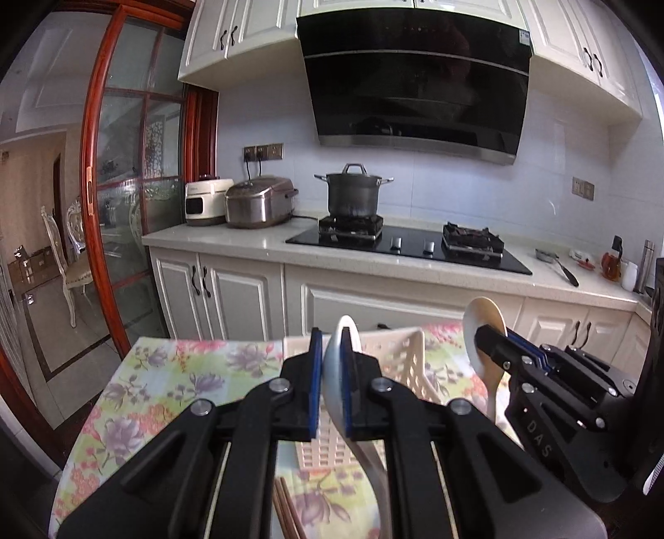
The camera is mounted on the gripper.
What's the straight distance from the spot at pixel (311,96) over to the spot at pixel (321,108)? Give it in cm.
7.2 cm
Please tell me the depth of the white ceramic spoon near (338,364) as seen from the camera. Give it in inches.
4.0 in
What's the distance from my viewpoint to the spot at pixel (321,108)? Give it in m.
0.941 m
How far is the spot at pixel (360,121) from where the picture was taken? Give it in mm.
949 mm
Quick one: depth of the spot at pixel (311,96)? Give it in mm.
901 mm
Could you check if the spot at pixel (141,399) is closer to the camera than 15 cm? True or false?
false
